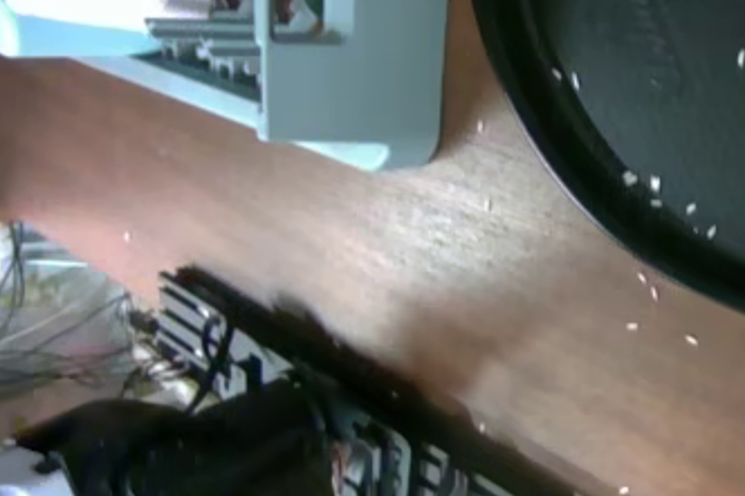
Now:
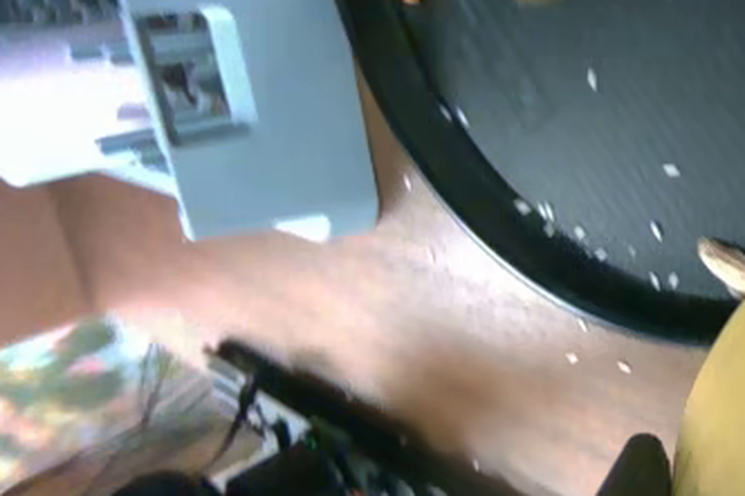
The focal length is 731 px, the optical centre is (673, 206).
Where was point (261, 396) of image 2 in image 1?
[233, 330]
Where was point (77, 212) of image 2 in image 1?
[11, 103]
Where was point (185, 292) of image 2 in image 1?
[143, 210]
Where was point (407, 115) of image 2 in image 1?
[510, 58]
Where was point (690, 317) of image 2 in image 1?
out of view
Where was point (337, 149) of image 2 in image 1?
[415, 80]
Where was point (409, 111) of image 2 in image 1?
[513, 54]
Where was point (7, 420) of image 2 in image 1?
out of view
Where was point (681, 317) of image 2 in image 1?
out of view
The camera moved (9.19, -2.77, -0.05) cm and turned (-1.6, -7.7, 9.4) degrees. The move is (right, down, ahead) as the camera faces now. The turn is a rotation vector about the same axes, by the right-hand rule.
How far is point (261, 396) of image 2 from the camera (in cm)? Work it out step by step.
In image 1: (233, 330)
Lens distortion: small
With the camera's turn undone = (233, 330) rotated by (1.6, 7.7, -9.4) degrees = (381, 359)
Disparity in x = 381 - 261 = 120 px
Pixels from centre = 381 - 673 = -292 px
Depth = (focal length · move right - pixels from centre · move ahead) / disparity = (731 · 9.19 - (-292) · (-0.05)) / 120 = (6717.89 - 14.6) / 120 = 6703.29 / 120 = 55.9 cm
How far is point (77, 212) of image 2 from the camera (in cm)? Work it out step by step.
In image 1: (11, 103)
Lens distortion: too large to triangulate
Estimated depth ≈ 77.5 cm
